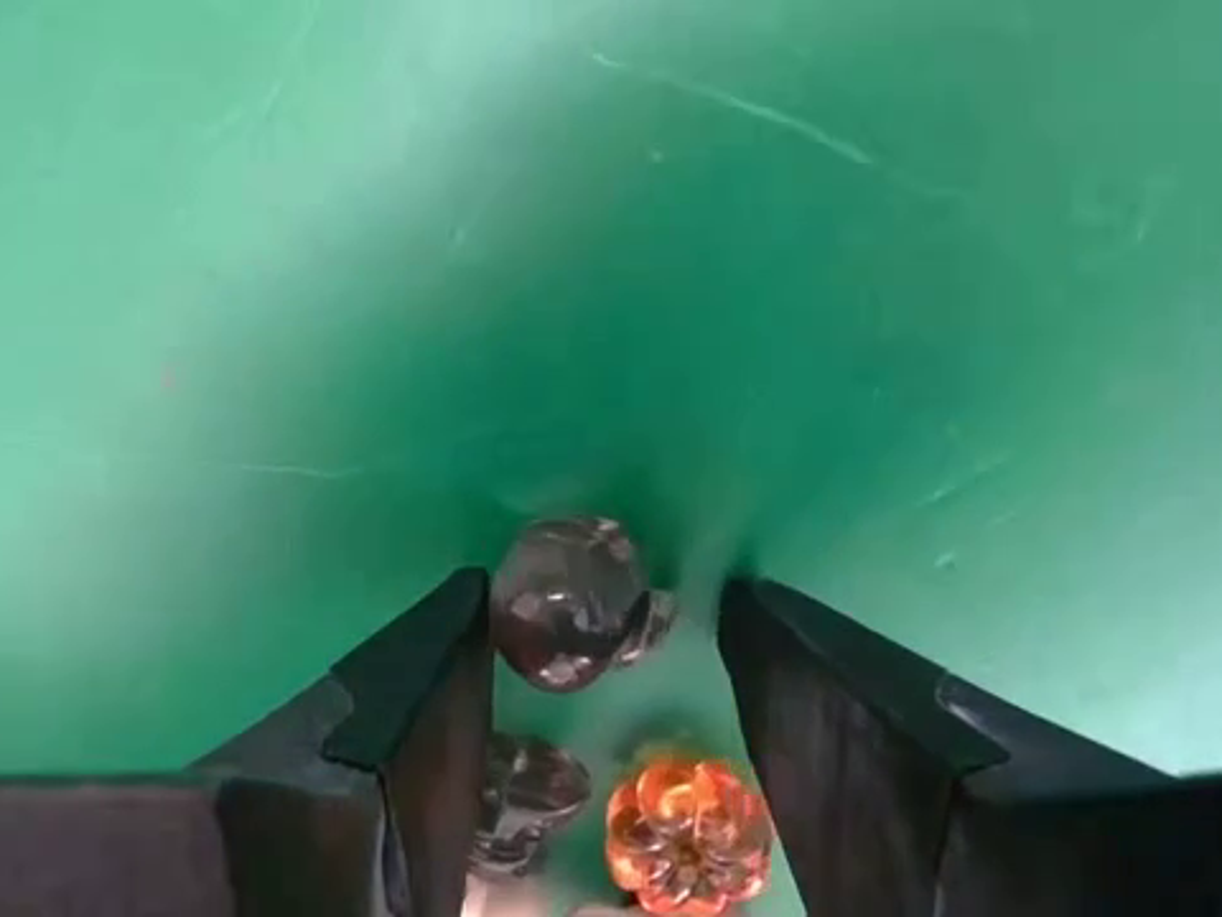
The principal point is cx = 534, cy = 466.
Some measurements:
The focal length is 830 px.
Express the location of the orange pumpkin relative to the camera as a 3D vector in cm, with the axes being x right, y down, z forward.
(2.1, 4.9, 11.2)
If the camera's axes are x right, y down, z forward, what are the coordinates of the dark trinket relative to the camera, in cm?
(0.4, 1.5, 9.2)
